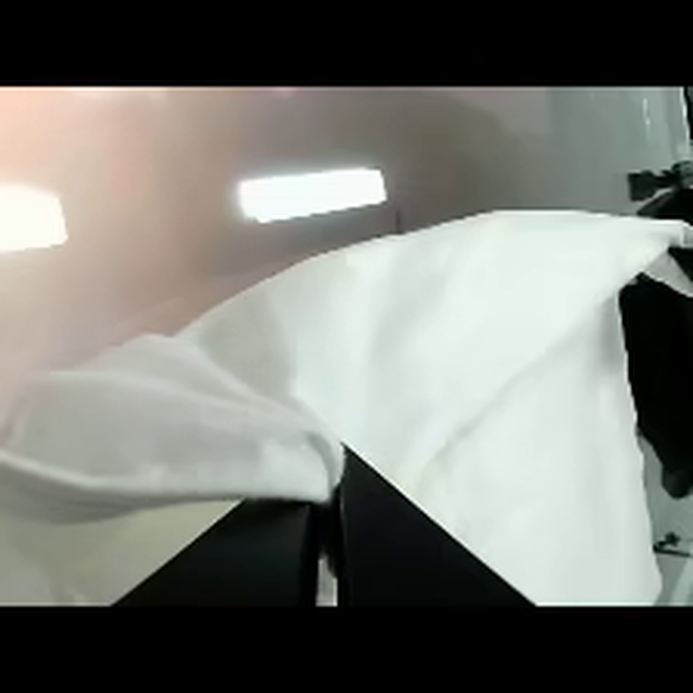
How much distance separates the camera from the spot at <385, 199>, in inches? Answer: 16.0in
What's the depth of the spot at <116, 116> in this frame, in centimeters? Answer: 27.3cm
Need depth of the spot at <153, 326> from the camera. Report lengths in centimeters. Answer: 27.4cm
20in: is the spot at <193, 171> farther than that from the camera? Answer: nope
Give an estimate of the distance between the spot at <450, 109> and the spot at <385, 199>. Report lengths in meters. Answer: 0.109m
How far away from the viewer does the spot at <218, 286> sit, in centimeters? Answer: 30.2cm
